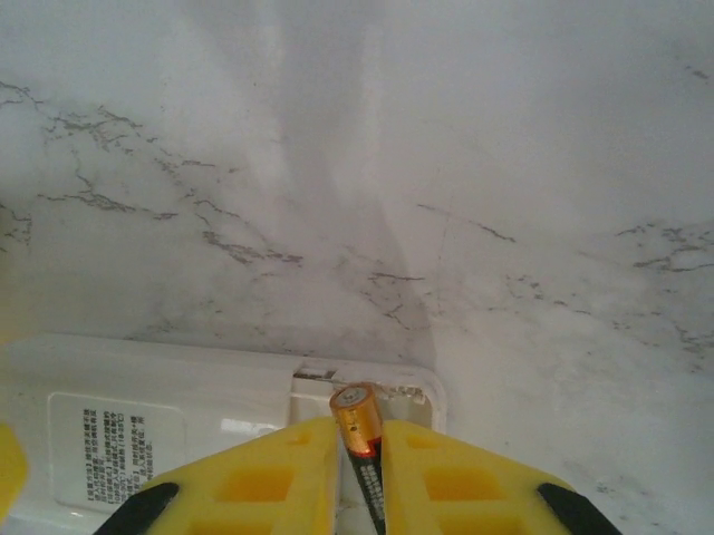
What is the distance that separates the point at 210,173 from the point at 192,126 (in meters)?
0.01

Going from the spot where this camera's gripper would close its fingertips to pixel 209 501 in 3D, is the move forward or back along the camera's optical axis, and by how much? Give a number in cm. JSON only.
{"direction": "back", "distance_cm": 3.3}

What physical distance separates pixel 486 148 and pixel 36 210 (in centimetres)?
13.3

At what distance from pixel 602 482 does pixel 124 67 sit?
0.551 feet

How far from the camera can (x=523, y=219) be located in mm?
105

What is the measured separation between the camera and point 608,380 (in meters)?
0.10

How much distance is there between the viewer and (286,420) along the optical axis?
103 millimetres

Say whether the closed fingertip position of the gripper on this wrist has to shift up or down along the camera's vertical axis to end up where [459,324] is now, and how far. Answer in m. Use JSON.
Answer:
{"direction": "up", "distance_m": 0.023}

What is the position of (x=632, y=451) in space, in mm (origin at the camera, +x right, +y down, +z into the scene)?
(66, 43, 104)

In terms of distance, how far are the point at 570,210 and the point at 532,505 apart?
0.228 ft

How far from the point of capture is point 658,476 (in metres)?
0.10

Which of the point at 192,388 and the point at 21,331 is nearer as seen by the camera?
the point at 192,388

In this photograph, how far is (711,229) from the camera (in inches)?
3.83

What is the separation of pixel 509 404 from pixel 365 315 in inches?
1.66

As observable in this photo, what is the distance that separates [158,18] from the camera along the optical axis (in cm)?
12.0

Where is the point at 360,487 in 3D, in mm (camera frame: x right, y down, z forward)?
(1, 47, 96)

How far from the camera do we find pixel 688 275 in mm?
99

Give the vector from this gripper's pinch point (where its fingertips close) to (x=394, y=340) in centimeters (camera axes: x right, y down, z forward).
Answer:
(0.9, -1.8, 2.1)

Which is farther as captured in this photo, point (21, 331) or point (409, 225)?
point (21, 331)

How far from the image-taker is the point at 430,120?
0.353ft

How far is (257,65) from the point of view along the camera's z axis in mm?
116

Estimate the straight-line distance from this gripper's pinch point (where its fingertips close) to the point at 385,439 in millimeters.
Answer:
15

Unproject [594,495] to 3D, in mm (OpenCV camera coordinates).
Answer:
(58, 55, 107)

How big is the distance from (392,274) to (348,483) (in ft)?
0.17
